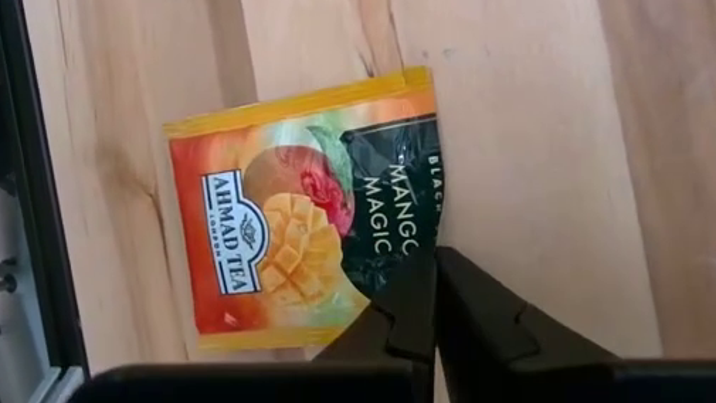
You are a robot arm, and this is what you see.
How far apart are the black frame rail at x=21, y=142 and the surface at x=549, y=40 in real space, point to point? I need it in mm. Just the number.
154
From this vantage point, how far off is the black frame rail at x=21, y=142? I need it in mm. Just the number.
148
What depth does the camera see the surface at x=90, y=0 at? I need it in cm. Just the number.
13.3
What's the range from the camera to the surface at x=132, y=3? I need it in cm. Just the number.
12.6
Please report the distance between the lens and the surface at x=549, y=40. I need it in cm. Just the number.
8.3
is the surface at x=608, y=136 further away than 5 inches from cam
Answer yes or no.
no
